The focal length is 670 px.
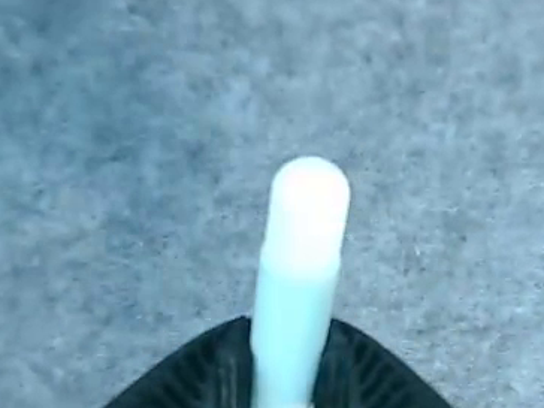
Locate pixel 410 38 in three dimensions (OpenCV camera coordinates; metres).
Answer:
(0.029, -0.034, 0.138)

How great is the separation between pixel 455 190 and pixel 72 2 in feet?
0.305

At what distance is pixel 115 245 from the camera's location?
0.552 feet

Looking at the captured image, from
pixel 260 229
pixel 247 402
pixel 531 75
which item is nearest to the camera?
pixel 247 402

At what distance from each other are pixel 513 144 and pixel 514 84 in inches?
0.58

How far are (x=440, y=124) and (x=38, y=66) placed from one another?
0.087 meters

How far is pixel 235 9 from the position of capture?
0.448ft

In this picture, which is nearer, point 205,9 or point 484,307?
point 205,9

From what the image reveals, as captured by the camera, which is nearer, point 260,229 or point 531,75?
point 531,75

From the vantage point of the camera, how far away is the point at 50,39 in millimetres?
141

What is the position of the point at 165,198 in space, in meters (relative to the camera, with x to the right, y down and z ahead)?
(-0.025, -0.001, 0.161)

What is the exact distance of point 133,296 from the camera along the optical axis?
177mm

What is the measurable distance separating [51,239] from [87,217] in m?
0.011

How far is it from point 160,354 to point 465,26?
11.6 cm

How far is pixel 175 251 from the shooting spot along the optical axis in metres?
0.169

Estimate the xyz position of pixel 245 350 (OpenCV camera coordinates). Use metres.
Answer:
(-0.005, 0.027, 0.123)

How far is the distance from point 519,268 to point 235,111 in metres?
0.083

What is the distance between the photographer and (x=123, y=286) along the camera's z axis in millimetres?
175

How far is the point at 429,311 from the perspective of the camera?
0.177 m

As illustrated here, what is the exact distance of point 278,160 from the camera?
0.155 m

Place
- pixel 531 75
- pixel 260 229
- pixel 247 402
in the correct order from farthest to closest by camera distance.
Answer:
pixel 260 229
pixel 531 75
pixel 247 402

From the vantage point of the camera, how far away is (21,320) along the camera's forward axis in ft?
0.593

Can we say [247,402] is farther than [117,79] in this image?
No
